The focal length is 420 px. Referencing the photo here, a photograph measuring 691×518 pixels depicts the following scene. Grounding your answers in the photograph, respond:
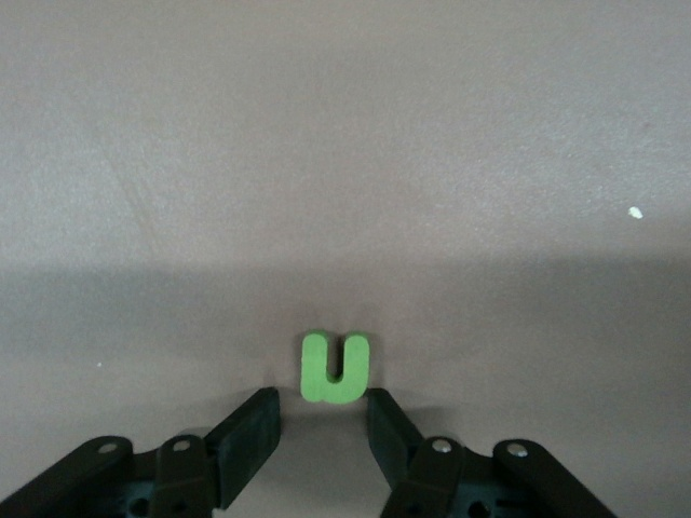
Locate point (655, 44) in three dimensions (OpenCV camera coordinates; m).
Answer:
(0.106, -0.076, 0.144)

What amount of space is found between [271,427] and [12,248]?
0.374 ft

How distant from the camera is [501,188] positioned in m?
0.147

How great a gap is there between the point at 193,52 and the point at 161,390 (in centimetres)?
12.2

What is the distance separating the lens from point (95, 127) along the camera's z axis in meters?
0.148

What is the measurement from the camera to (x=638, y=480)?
0.152 m

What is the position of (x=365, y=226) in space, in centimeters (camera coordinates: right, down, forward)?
(0.6, -1.3, 14.8)

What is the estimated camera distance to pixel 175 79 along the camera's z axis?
0.481 ft

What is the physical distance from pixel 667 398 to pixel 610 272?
0.167 feet

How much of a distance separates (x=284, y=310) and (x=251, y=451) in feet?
0.168

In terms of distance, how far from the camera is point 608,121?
145mm

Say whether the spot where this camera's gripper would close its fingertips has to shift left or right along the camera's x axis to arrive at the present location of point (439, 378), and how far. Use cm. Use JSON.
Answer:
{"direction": "right", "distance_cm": 4.3}

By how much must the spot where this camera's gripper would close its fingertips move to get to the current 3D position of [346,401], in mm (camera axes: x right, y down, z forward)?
(9, -14, -20)

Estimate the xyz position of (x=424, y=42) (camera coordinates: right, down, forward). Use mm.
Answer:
(26, -77, 145)

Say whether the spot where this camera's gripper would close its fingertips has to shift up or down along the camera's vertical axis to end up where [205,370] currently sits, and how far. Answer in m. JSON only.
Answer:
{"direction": "up", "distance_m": 0.023}

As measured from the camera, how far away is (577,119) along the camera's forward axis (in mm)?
145

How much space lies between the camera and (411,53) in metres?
0.145

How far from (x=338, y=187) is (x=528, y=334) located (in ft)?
0.281

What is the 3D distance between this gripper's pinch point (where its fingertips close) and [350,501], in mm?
30

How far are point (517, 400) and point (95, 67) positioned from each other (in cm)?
19.2

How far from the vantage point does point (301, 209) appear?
0.486 feet

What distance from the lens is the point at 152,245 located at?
0.150m
